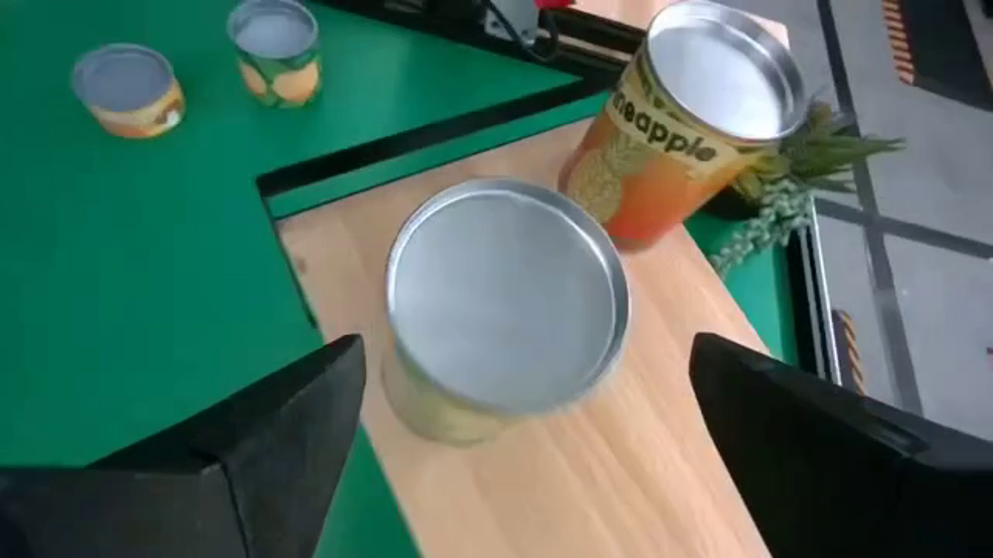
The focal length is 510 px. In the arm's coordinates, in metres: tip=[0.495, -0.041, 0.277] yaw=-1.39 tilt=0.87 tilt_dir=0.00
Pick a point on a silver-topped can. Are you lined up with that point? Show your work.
Silver-topped can: at (505, 310)
Spot straight below the gripper: (515, 402)
Error right in the picture ≈ -0.003 m
Error up in the picture ≈ 0.027 m
Picture right, in the arm's axes = (cos(yaw), sin(yaw)) = (cos(-1.39), sin(-1.39)) = (0.180, -0.984)
Picture up, in the arm's axes = (-sin(yaw), cos(yaw)) = (0.984, 0.180)
Move = error right * picture right + error up * picture up = -0.003 * (0.180, -0.984) + 0.027 * (0.984, 0.180) = (0.026, 0.008) m
New position = tip + move = (0.495, -0.041) + (0.026, 0.008) = (0.521, -0.033) m
Distance to move = sqrt(0.026^2 + 0.008^2) = 0.027 m
Lined up (within 0.02 m)? 0.027 >= 0.02, so no
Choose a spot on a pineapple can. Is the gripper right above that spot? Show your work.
Pineapple can: at (700, 107)
Spot straight below the gripper: (515, 402)
Error right in the picture ≈ 0.067 m
Error up in the picture ≈ 0.107 m
Picture right, in the arm's axes = (cos(yaw), sin(yaw)) = (cos(-1.39), sin(-1.39)) = (0.180, -0.984)
Picture up, in the arm's axes = (-sin(yaw), cos(yaw)) = (0.984, 0.180)
Move = error right * picture right + error up * picture up = 0.067 * (0.180, -0.984) + 0.107 * (0.984, 0.180) = (0.117, -0.047) m
New position = tip + move = (0.495, -0.041) + (0.117, -0.047) = (0.612, -0.088) m
Distance to move = sqrt(0.117^2 + (-0.047)^2) = 0.126 m
Lined up (within 0.02 m)? 0.126 >= 0.02, so no
